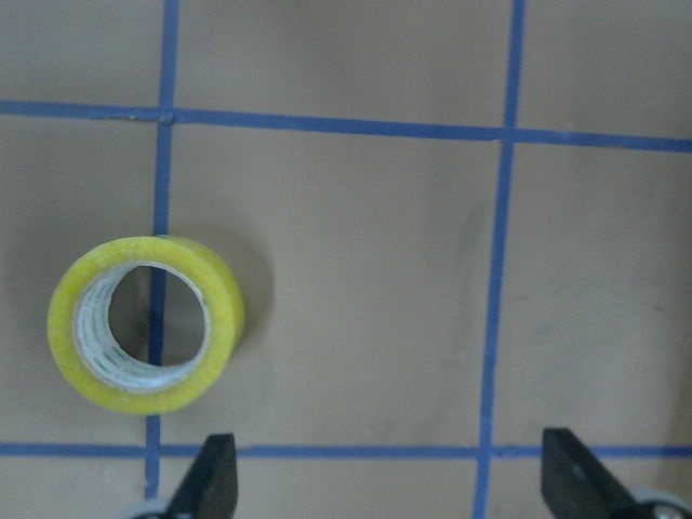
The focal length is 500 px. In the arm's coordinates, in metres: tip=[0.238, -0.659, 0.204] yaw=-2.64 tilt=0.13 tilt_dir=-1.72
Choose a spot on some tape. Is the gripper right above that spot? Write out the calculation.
Tape: pixel (119, 383)
Where the gripper would land: (344, 341)
Gap right in the image ≈ -0.144 m
Gap up in the image ≈ -0.016 m
Image right, in the arm's axes = (cos(yaw), sin(yaw)) = (cos(-2.64), sin(-2.64)) = (-0.877, -0.481)
Image up, in the arm's axes = (-sin(yaw), cos(yaw)) = (0.481, -0.877)
Move = gap right * image right + gap up * image up = -0.144 * (-0.877, -0.481) + (-0.016) * (0.481, -0.877) = (0.119, 0.083) m
Target = tip + move = (0.238, -0.659) + (0.119, 0.083) = (0.357, -0.576) m
Length of the move = sqrt(0.119^2 + 0.083^2) = 0.145 m
Lined up (within 0.02 m)? 0.145 >= 0.02, so no
